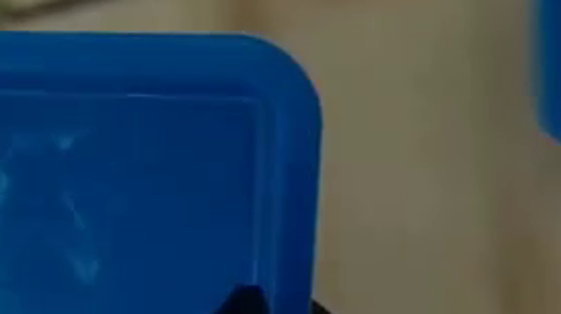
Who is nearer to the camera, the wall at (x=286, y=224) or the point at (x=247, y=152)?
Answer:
wall at (x=286, y=224)
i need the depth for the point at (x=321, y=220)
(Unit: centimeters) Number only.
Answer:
36.6
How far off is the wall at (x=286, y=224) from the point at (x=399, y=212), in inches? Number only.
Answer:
11.1
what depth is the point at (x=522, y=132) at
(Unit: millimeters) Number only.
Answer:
340
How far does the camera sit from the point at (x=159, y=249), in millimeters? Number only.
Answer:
171
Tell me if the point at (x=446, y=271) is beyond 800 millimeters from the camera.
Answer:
no
